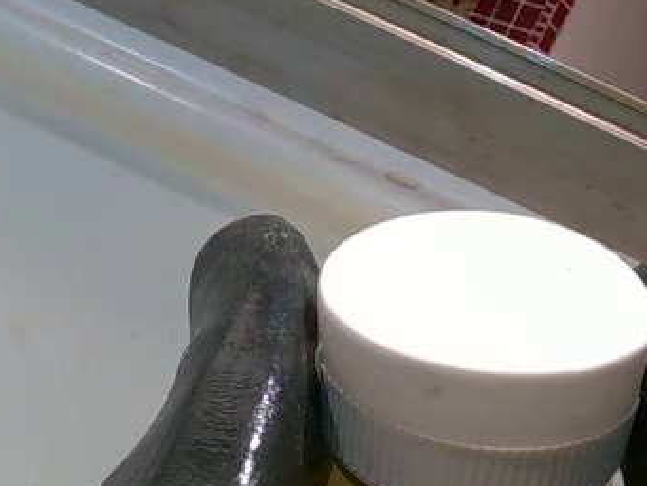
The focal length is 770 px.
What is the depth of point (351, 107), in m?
0.205
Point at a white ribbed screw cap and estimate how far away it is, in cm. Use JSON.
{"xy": [486, 338], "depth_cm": 7.2}
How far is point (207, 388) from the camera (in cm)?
6.5
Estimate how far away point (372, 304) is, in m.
0.076
